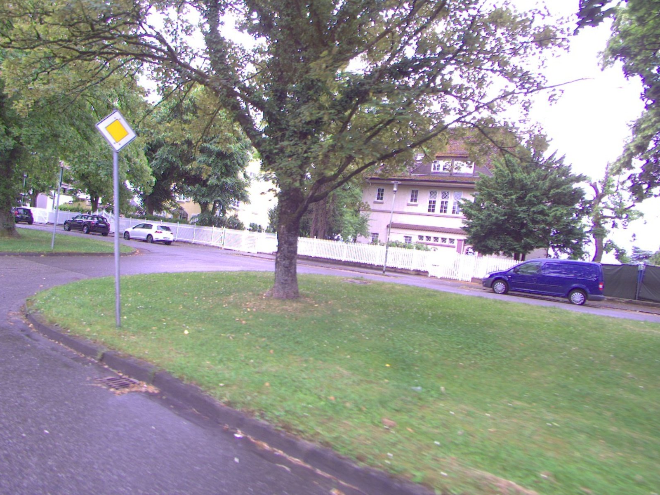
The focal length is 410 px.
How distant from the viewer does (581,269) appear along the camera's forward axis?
16.9 meters

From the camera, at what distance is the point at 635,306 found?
19447mm

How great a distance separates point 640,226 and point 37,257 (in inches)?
1698

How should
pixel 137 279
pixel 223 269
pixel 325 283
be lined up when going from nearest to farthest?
1. pixel 137 279
2. pixel 325 283
3. pixel 223 269

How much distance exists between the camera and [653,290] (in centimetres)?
1970

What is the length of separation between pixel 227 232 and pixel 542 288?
23669mm

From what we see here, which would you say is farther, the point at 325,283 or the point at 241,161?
the point at 241,161

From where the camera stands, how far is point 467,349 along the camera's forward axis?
6.54 meters

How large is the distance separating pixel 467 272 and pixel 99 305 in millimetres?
21240

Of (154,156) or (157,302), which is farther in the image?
(154,156)

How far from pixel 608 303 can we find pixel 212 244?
88.5 feet

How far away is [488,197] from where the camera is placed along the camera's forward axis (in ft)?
76.7

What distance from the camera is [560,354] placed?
6.76m

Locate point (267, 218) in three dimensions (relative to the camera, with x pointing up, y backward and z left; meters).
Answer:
(3.57, -53.01, 8.18)

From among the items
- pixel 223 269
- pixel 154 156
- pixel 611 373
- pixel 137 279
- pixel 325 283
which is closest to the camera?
pixel 611 373

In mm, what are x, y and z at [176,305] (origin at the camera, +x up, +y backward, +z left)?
(-1061, -7675, 2901)

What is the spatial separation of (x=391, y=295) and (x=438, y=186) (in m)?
22.0

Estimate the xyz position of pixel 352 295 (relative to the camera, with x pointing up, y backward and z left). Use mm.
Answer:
(-1273, -11254, -638)

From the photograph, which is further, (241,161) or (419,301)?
(241,161)

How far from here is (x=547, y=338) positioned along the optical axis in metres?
7.83

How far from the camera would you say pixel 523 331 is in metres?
8.39

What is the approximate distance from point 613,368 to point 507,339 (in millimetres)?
1699

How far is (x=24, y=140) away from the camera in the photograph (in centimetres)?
1401
